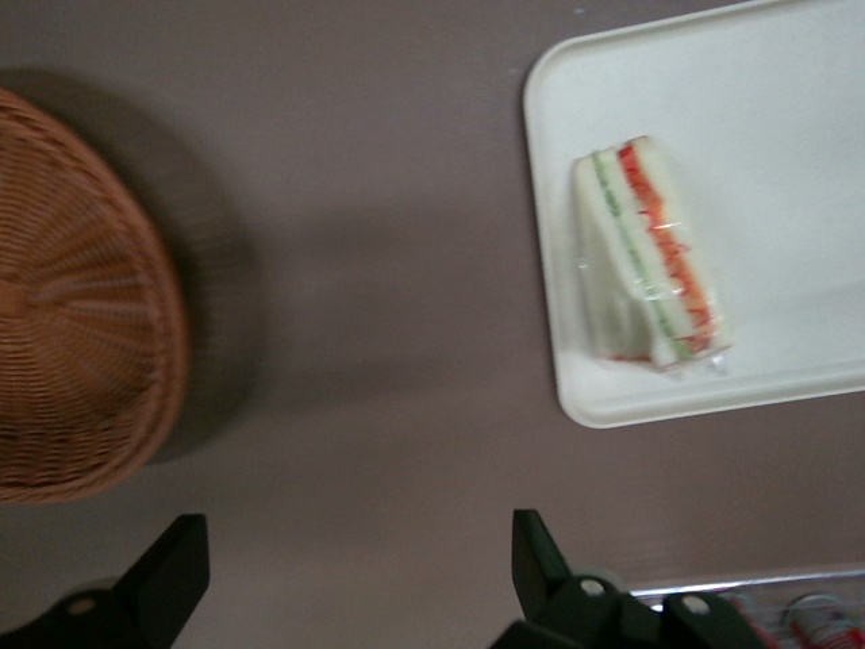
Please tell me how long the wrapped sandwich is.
5.6 inches.
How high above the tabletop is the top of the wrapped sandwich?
3.5 inches.
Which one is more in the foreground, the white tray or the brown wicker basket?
The white tray.
